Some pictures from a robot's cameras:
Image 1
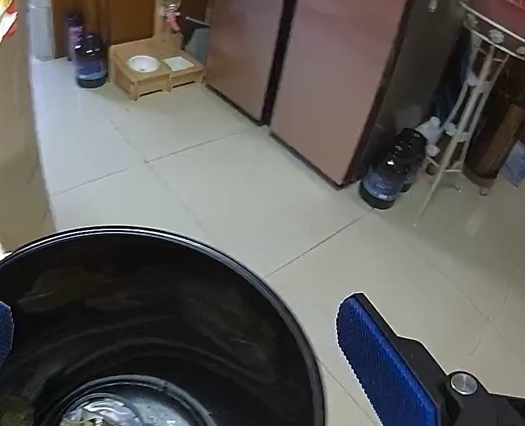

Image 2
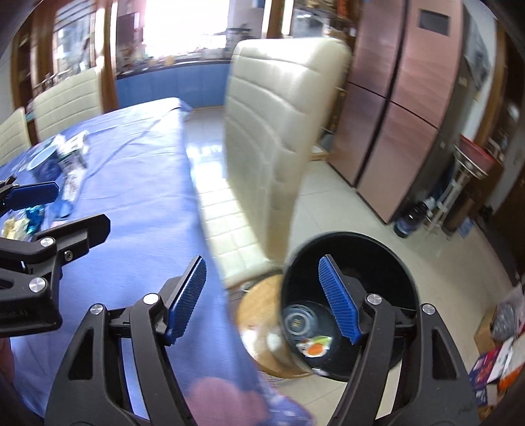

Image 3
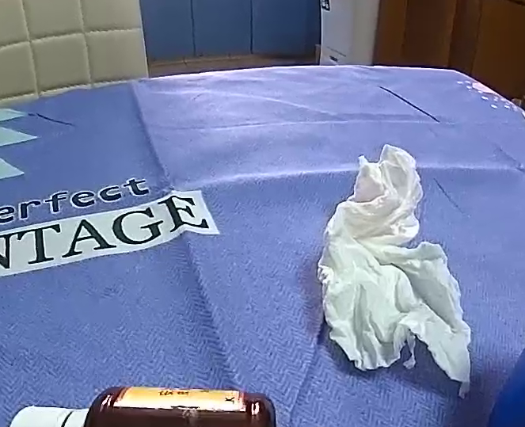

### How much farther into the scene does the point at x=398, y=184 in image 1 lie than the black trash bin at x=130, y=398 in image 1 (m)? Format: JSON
{"answer_m": 0.99}

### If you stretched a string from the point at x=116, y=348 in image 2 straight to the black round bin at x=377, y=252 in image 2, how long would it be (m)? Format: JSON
{"answer_m": 0.33}

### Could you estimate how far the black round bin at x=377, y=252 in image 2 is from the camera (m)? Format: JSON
{"answer_m": 0.28}

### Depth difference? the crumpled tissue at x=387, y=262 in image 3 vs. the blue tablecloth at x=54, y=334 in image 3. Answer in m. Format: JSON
{"answer_m": 0.04}

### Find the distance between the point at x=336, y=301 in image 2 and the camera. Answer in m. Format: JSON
{"answer_m": 0.08}

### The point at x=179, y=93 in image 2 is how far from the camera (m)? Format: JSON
{"answer_m": 2.43}

